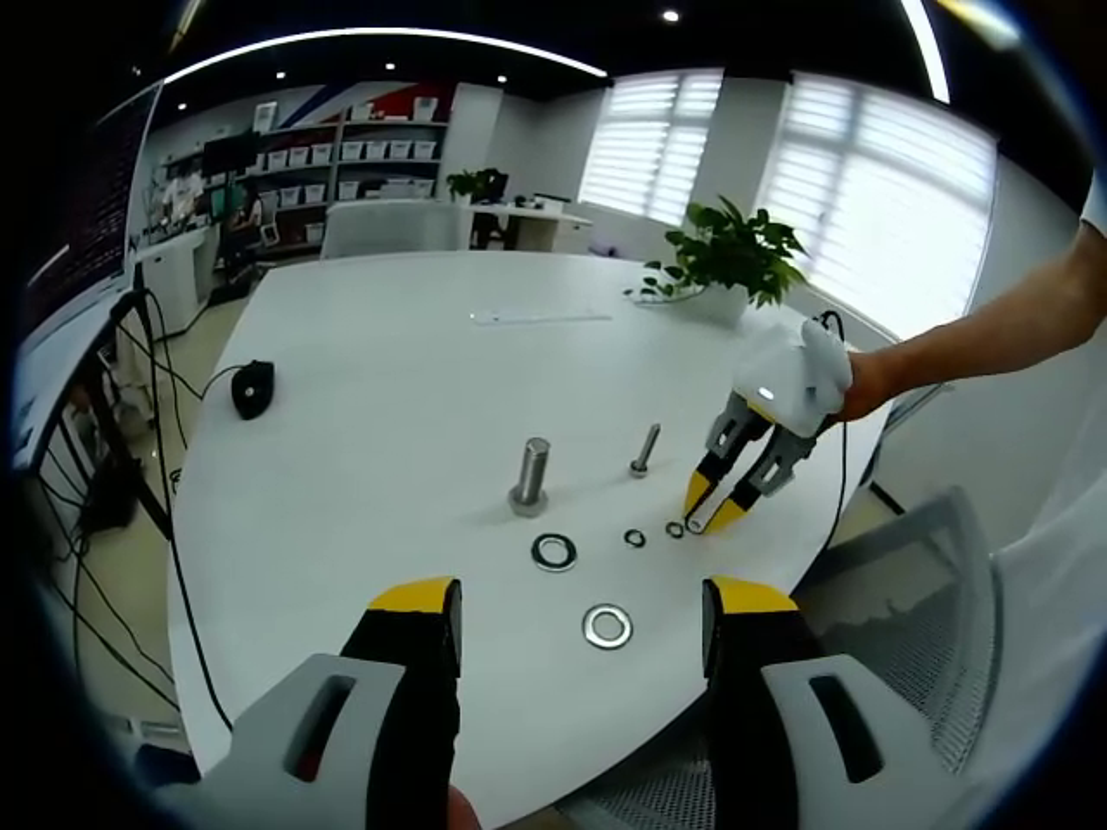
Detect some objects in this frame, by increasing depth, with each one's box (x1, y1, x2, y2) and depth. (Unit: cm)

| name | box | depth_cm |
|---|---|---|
| large metal bolt | [509, 437, 550, 517] | 29.4 |
| green potted plant | [624, 195, 806, 323] | 86.5 |
| white storage box | [341, 142, 365, 161] | 270.8 |
| white storage box | [304, 183, 327, 204] | 275.3 |
| white window blind | [579, 71, 723, 225] | 282.8 |
| white storage box | [365, 140, 389, 159] | 286.3 |
| white storage box | [389, 140, 412, 159] | 302.8 |

